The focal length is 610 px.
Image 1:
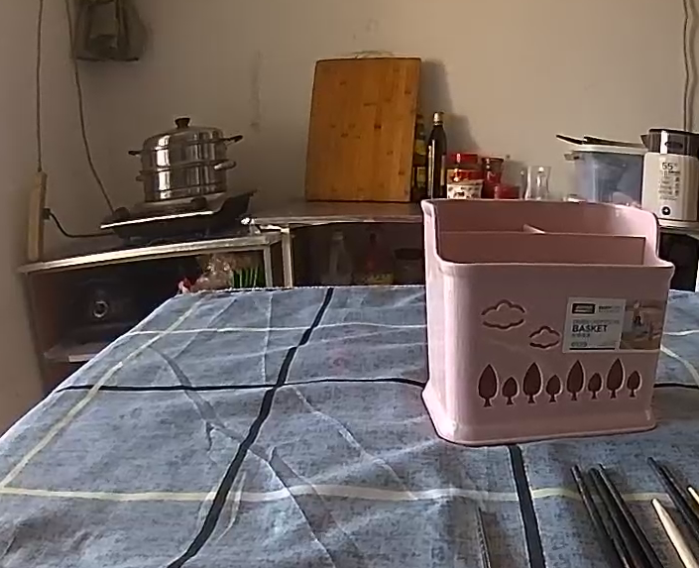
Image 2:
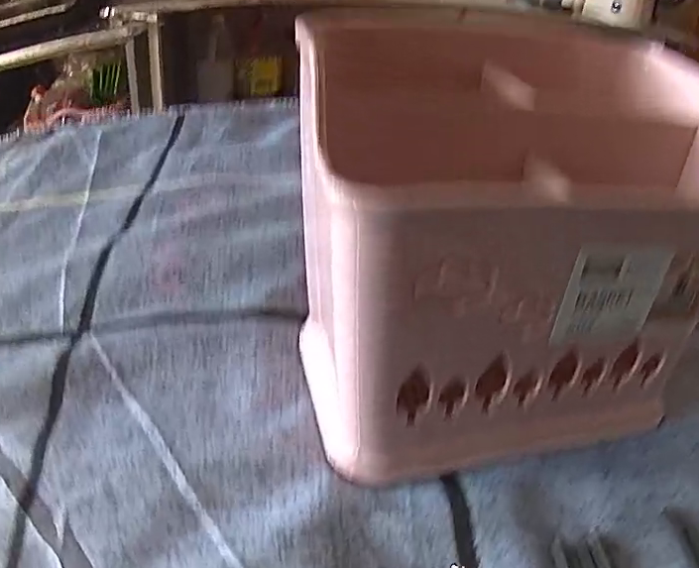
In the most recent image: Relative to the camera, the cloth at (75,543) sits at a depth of 0.19 m.
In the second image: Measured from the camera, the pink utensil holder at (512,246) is 0.17 m away.
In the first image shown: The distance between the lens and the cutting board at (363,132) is 1.74 m.
